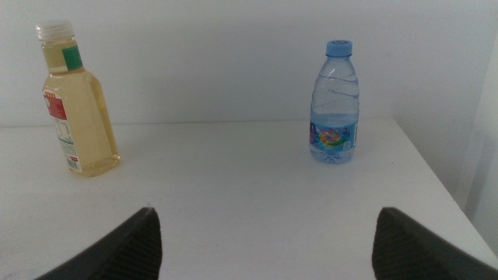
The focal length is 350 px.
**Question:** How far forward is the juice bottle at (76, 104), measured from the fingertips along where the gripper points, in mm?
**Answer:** The juice bottle at (76, 104) is 336 mm ahead.

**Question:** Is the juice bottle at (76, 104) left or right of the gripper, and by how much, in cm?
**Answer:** Close to 22.7 cm to the left.

